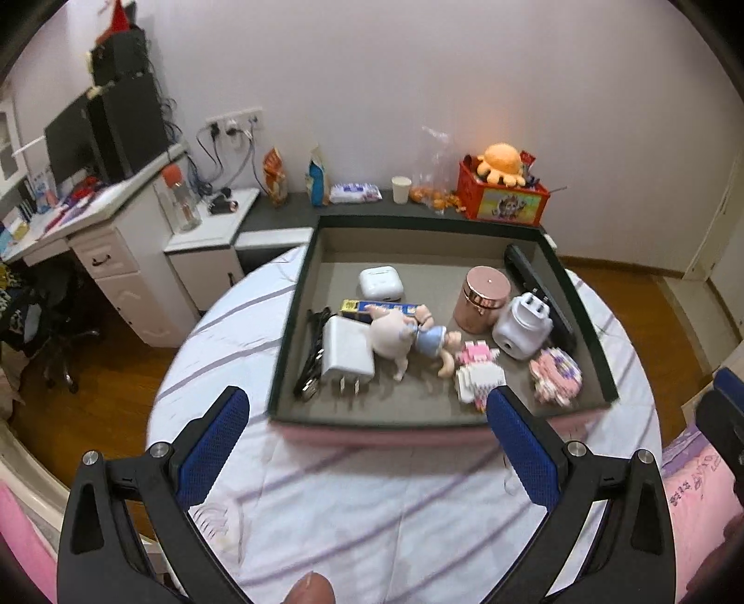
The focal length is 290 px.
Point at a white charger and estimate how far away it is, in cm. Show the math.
Pixel: (345, 349)
Edges: (347, 382), (350, 319)
Apparent size = √((350 − 347)² + (382 − 319)²) = 63 px
Actual size ≈ 5.5 cm
Distance from the camera = focal length × actual size ÷ apparent size = 290 × 5.5 ÷ 63 = 25.3 cm
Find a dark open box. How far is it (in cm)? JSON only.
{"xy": [297, 320], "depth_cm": 24.7}
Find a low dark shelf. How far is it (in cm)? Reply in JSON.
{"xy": [278, 212], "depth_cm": 102.5}
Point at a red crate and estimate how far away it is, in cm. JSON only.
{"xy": [504, 199], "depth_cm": 91.3}
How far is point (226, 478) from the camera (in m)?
0.18
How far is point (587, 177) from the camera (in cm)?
99.5
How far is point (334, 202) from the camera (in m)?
1.05
